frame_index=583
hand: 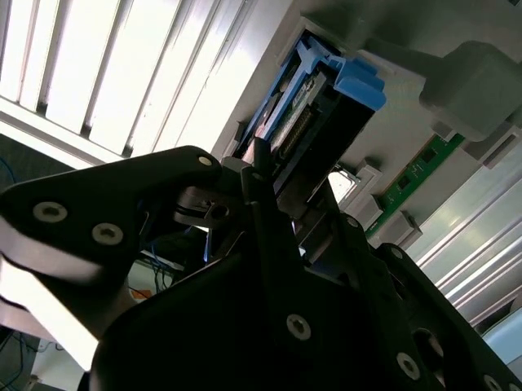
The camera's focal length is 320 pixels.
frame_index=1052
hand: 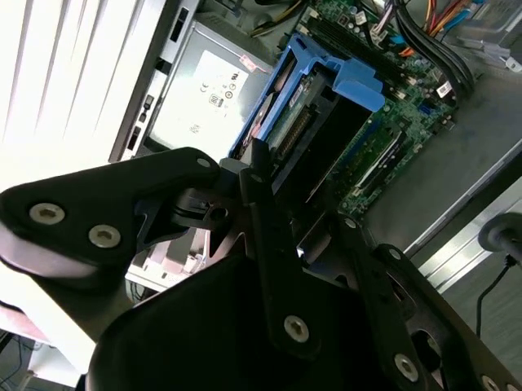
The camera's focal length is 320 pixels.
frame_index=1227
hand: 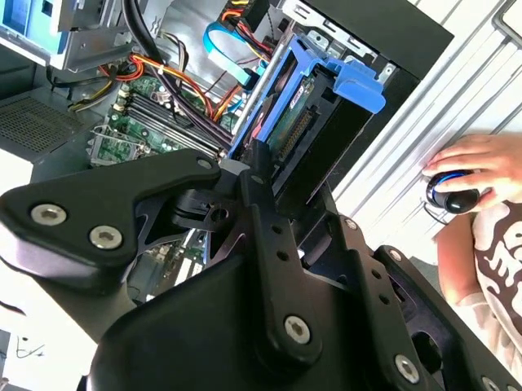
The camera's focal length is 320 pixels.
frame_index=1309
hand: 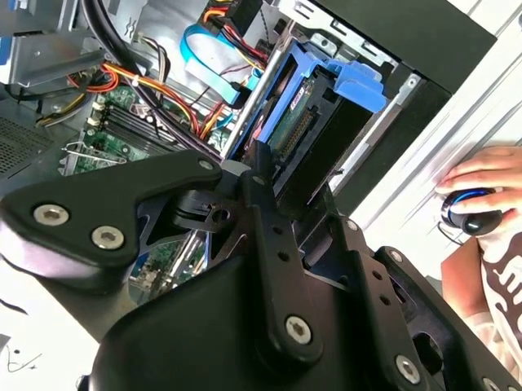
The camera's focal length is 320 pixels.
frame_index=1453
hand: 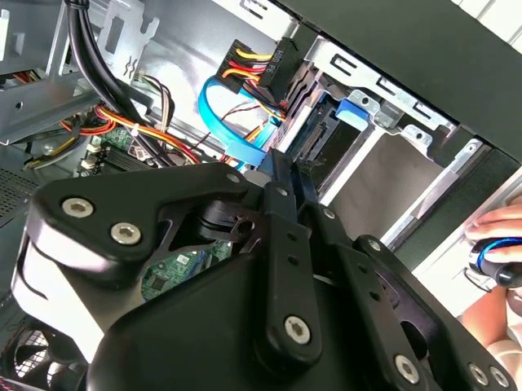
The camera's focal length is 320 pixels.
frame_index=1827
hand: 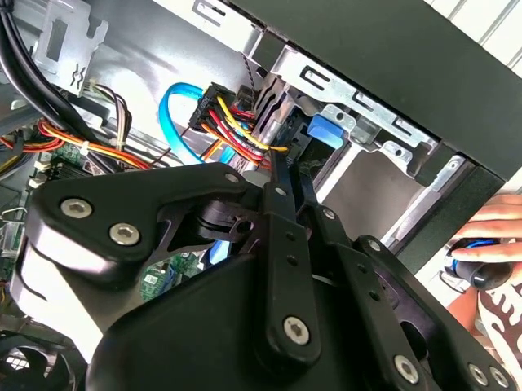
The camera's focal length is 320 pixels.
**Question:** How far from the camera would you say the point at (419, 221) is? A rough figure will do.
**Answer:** 16 centimeters.

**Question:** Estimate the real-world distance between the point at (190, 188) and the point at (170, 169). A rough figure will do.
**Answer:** 1 centimeter.

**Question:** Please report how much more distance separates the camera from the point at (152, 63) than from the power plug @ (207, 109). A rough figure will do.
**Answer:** 13 centimeters.

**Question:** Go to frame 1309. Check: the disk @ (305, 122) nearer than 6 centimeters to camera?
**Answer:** No.

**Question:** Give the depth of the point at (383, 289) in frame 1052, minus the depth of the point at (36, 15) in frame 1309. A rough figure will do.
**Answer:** -12 centimeters.

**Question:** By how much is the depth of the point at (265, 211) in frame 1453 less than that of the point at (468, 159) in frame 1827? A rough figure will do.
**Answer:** 4 centimeters.

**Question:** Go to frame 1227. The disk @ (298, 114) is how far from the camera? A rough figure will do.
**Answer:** 13 centimeters.

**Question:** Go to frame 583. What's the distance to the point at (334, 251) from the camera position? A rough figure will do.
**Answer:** 11 centimeters.

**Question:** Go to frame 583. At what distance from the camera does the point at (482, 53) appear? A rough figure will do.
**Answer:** 11 centimeters.

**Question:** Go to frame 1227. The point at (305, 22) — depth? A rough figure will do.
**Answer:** 23 centimeters.

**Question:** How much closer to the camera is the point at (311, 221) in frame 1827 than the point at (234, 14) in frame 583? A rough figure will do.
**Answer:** 12 centimeters.

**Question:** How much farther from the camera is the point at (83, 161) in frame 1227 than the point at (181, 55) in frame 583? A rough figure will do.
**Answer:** 19 centimeters.

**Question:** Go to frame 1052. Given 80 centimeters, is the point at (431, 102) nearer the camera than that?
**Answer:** Yes.

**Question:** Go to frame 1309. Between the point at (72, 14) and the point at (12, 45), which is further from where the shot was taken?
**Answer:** The point at (72, 14).

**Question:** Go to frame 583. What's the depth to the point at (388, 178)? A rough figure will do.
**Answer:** 29 centimeters.

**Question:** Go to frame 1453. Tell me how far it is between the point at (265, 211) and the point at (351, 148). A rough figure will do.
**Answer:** 10 centimeters.

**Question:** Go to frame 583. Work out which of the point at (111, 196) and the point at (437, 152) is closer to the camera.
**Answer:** The point at (111, 196).

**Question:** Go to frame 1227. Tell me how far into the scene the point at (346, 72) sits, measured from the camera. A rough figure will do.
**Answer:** 11 centimeters.

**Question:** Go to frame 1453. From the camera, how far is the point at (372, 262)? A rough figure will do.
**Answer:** 10 centimeters.

